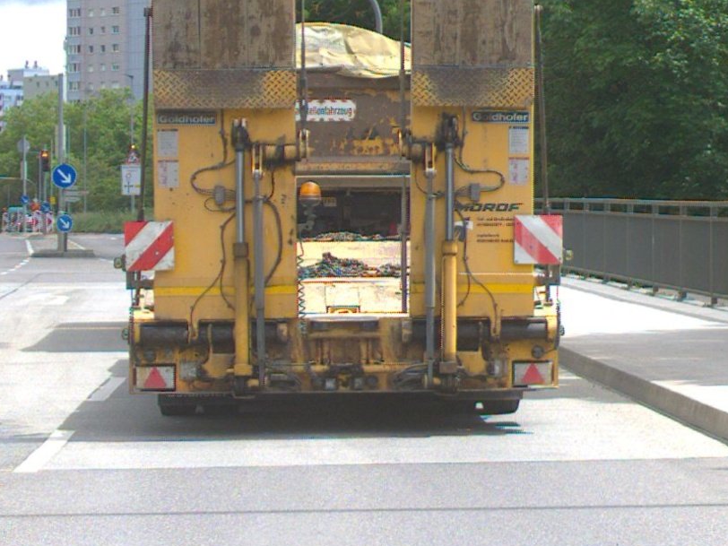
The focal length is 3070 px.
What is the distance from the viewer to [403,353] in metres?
18.0

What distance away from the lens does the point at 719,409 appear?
746 inches

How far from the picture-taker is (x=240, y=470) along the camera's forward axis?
635 inches

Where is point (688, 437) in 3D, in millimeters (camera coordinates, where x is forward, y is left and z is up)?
(18322, -1933, -977)

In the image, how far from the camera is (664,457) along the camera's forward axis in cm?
1696

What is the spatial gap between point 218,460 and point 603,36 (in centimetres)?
3783

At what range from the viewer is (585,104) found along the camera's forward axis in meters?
56.7

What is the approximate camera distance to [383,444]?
18028 mm

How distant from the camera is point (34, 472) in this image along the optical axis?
16025 millimetres

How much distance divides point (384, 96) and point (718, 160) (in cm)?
2588

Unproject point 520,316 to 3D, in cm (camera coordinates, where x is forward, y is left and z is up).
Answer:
(1780, -91, -25)

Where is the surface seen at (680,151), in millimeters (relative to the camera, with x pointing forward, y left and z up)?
(54447, -5638, 2128)

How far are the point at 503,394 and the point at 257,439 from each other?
4.94 feet

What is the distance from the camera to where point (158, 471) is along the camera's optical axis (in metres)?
16.2

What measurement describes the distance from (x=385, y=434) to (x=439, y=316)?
1.29m

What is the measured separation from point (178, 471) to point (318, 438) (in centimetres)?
222

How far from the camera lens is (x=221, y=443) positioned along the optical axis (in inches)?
712

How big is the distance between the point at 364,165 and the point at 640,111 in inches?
1026
